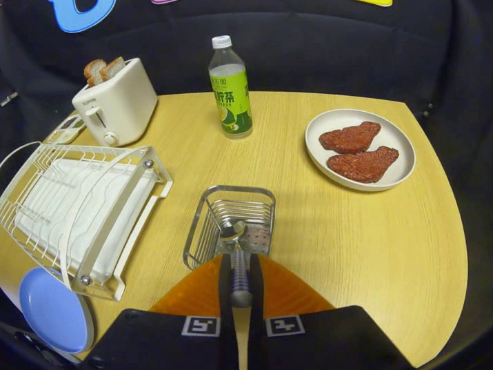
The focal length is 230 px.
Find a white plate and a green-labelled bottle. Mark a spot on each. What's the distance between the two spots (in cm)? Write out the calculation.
White plate: at (403, 152), depth ≈ 33.9 cm
Green-labelled bottle: at (229, 90), depth ≈ 35.3 cm
Gap in the image plane ≈ 33.5 cm
Depth gap = 35.3 − 33.9 = 1.4 cm
Straight-line distance = √(gap in the image plane² + depth gap²) = √(33.5² + 1.4²) = 33.5 cm
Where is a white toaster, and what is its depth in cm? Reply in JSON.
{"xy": [117, 99], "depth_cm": 38.5}
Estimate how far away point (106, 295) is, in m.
0.23
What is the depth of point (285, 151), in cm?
39.9
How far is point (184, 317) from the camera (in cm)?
6.5
